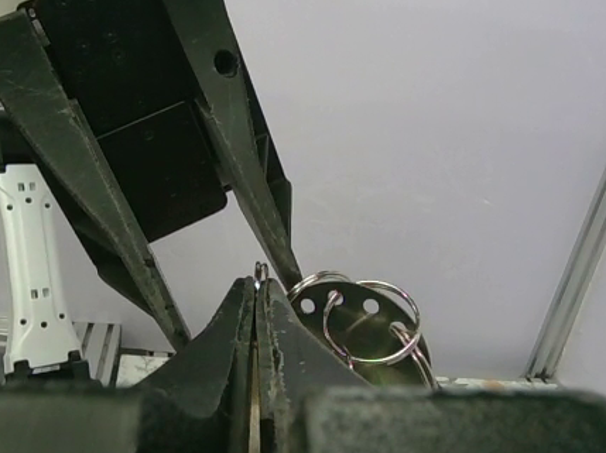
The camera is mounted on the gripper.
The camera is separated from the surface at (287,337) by 101mm.
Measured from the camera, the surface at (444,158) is 835mm away.
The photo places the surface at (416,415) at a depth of 34mm.
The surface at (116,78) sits 191mm from the camera.
